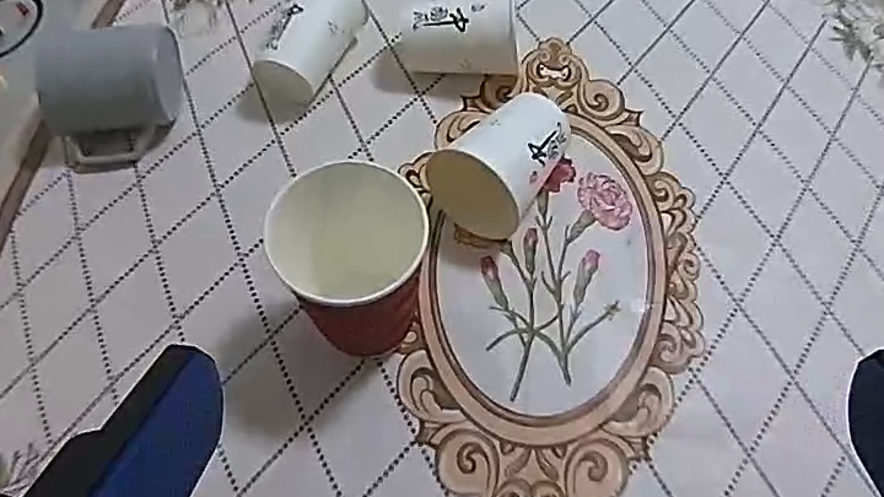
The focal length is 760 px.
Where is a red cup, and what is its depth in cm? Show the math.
Pixel: (350, 258)
Endpoints: (262, 243), (417, 269)
Span in pixels = sqrt((417 - 262)^2 + (269 - 243)^2) = 157 px
Real span ≈ 8.5 cm
Distance from the camera = focal length * real span / span in pixels = 760 * 8.5 / 157 = 41.1 cm
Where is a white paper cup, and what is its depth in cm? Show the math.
Pixel: (500, 160)
Endpoints: (452, 222), (542, 96)
Span in pixels = sqrt((542 - 452)^2 + (222 - 96)^2) = 155 px
Real span ≈ 10.7 cm
Distance from the camera = focal length * real span / span in pixels = 760 * 10.7 / 155 = 52.5 cm
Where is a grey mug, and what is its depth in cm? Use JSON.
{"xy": [107, 77], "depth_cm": 49.7}
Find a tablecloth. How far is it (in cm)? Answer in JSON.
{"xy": [786, 286], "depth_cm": 51.2}
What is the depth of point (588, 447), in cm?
43.3
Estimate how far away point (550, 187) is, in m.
0.553
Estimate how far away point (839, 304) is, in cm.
50.5
